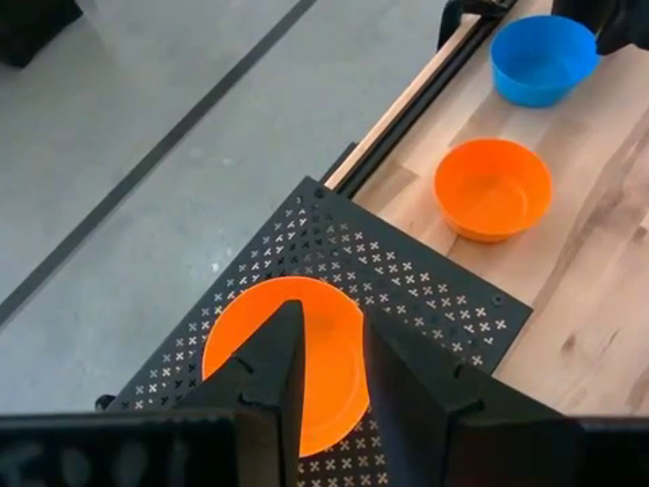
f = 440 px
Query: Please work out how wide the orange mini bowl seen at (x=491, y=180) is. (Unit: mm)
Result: 116 mm
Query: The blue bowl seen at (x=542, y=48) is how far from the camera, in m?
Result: 0.562 m
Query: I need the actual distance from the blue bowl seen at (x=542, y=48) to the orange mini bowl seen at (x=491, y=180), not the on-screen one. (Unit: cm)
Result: 21.2 cm
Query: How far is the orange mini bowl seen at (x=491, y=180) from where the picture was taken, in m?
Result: 0.504 m
